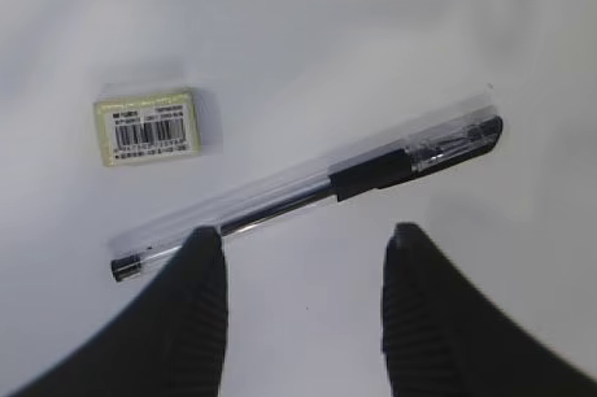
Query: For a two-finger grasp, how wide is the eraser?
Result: 2.2 cm
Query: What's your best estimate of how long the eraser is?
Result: 3.2 cm
